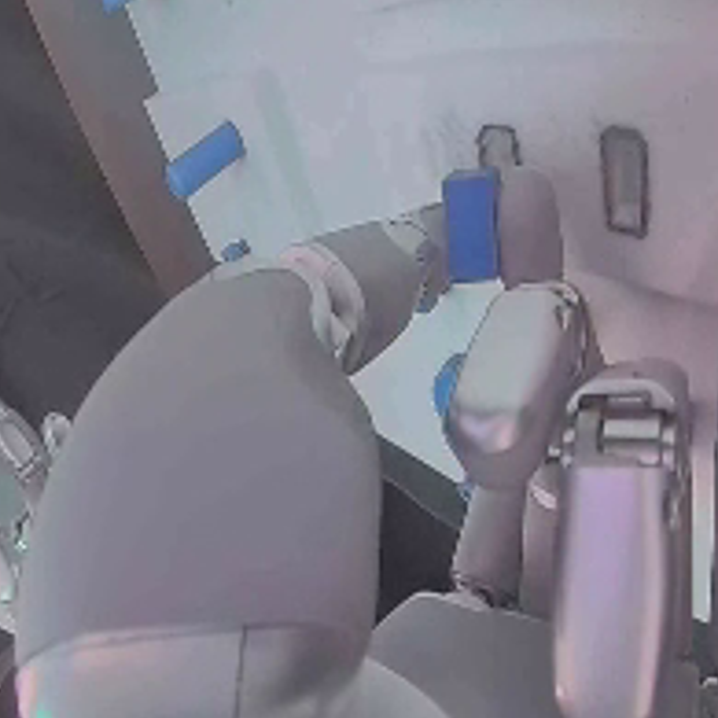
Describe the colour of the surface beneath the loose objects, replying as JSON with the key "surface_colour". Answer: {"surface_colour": "white"}
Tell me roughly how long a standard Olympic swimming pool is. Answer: 50 metres
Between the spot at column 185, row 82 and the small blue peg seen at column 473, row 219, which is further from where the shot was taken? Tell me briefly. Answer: Looks like the spot at column 185, row 82.
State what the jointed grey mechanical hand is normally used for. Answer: gripping and handling objects
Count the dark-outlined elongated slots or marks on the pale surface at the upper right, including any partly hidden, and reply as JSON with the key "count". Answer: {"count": 2}
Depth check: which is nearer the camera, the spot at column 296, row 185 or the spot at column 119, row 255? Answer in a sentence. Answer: The nearer one is the spot at column 296, row 185.
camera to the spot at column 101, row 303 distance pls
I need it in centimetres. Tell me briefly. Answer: 108.8 centimeters from the camera.
